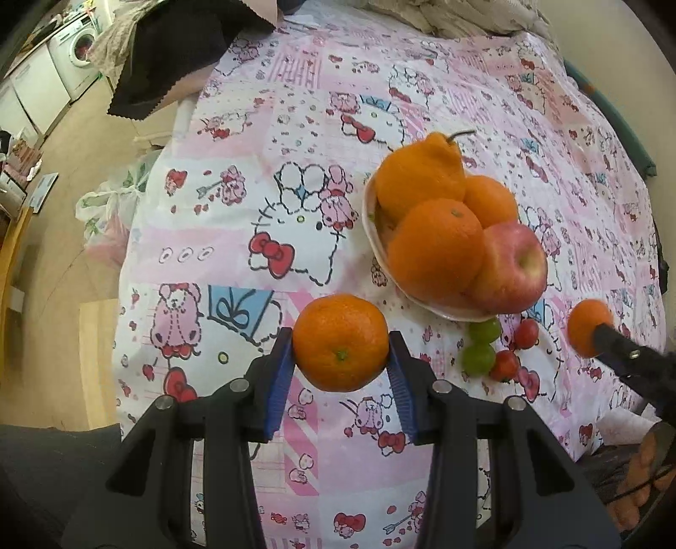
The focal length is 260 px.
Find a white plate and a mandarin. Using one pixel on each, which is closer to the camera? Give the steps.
White plate: pixel (374, 236), depth ≈ 22.2 cm
Mandarin: pixel (340, 341), depth ≈ 9.8 cm
Comparison: 9.8 < 22.2
Closer: mandarin
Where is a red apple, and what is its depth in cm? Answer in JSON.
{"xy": [513, 268], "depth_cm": 17.0}
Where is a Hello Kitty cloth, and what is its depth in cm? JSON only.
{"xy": [270, 220], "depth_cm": 23.1}
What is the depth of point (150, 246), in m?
0.203
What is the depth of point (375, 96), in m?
0.343
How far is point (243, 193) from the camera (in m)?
0.236
